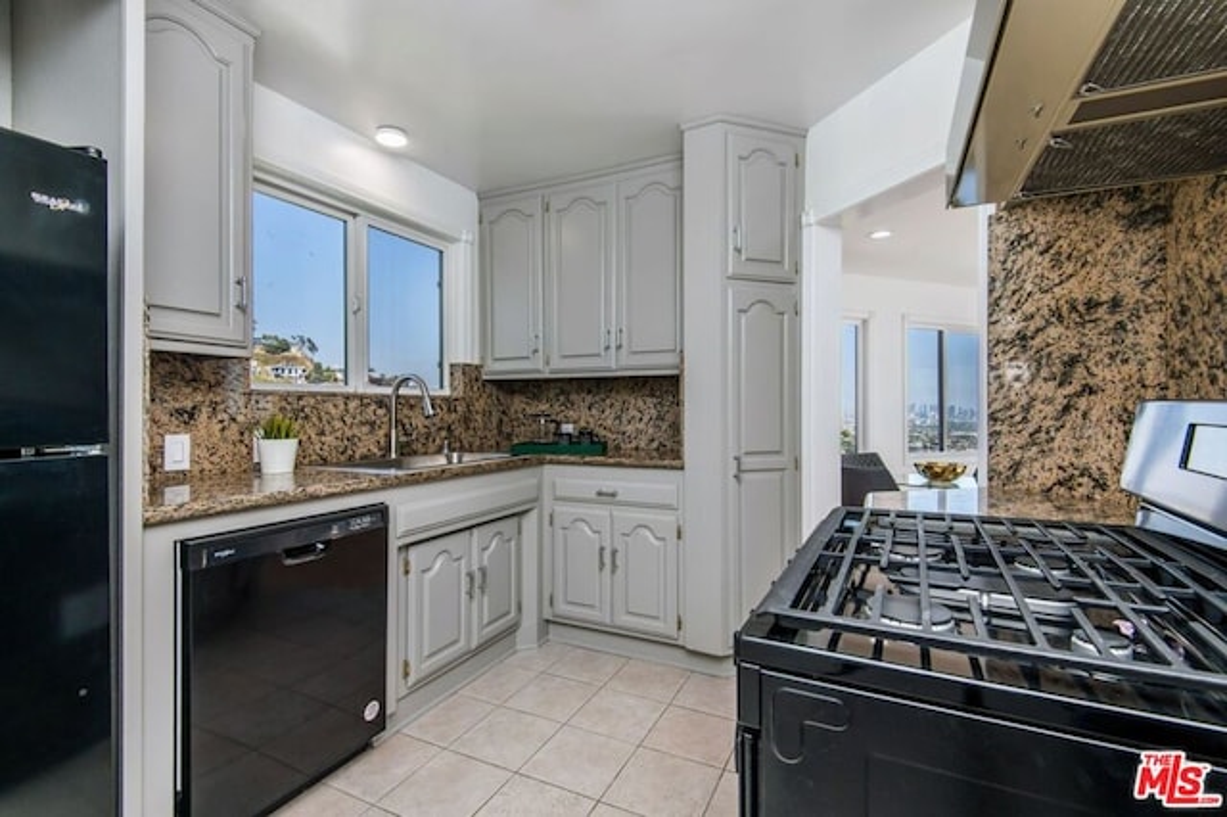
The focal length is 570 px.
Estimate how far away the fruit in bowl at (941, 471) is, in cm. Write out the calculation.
Opposite edges: (915, 467), (967, 468)
Actual size ≈ 25.3 cm
Size in the image = √((967 - 915)² + (468 - 467)²) = 52 px
Depth = focal length × actual size / size in the image = 570 × 25.3 / 52 = 277.3 cm
